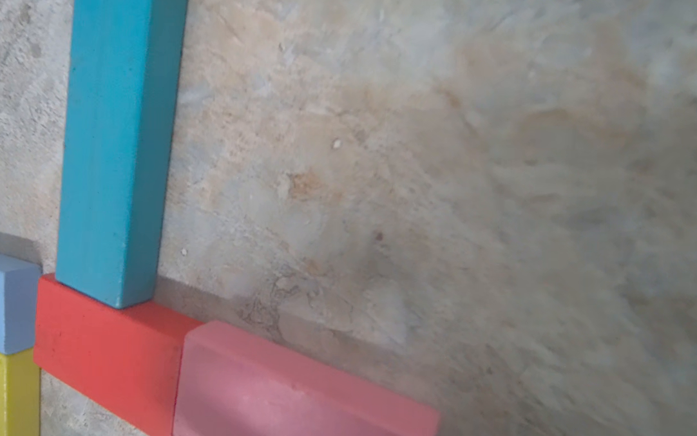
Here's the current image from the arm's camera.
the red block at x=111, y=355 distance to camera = 11.2 centimeters
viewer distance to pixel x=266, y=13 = 10.7 centimeters
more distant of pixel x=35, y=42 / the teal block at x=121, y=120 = Pixel x=35, y=42
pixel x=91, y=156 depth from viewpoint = 10.9 centimeters
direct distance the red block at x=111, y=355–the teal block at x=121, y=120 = 6.2 centimeters
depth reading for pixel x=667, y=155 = 8.8 centimeters
